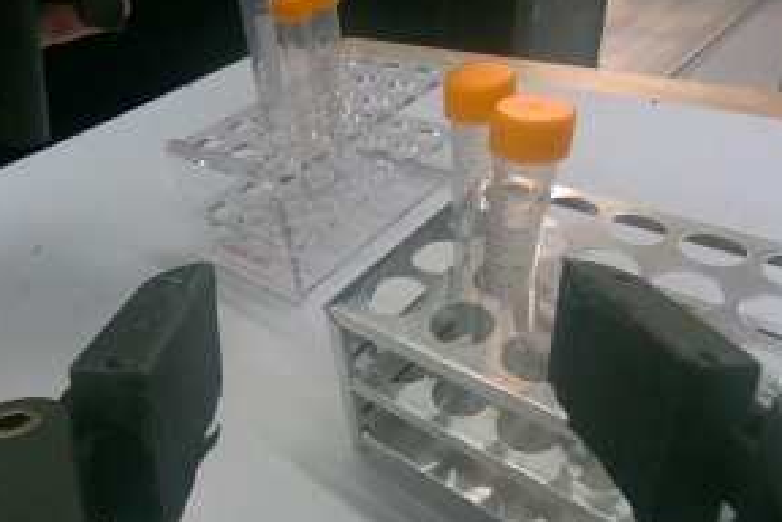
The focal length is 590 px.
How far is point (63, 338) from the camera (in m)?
0.306
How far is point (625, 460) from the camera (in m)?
0.083
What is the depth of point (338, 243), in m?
0.311
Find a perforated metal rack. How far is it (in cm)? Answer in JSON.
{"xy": [443, 346], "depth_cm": 16.7}
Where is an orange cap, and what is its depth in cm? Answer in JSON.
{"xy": [479, 82], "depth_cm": 16.7}
